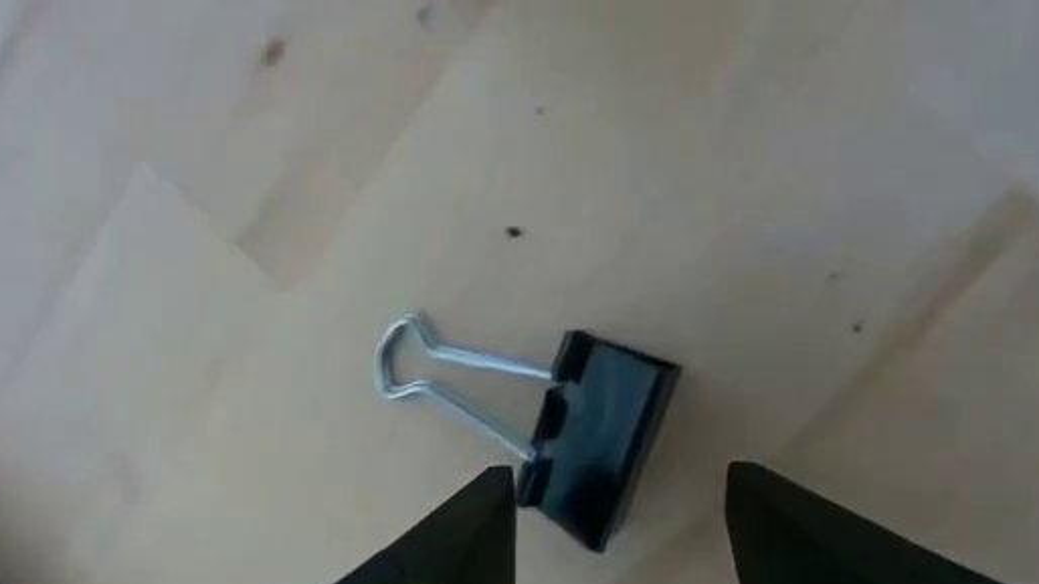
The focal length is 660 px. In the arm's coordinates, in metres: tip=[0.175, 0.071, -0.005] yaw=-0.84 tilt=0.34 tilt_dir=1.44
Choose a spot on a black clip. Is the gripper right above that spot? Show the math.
Black clip: at (591, 437)
Where the gripper would land: (615, 484)
Gap right in the image ≈ -0.003 m
Gap up in the image ≈ 0.008 m
Image right, in the arm's axes = (cos(yaw), sin(yaw)) = (cos(-0.84), sin(-0.84)) = (0.667, -0.745)
Image up, in the arm's axes = (-sin(yaw), cos(yaw)) = (0.745, 0.667)
Move = gap right × image right + gap up × image up = -0.003 × (0.667, -0.745) + 0.008 × (0.745, 0.667) = (0.004, 0.008) m
Target = tip + move = (0.175, 0.071) + (0.004, 0.008) = (0.179, 0.079) m
Length of the move = √(0.004² + 0.008²) = 0.009 m
Lined up (within 0.02 m)? 0.009 < 0.02, so yes
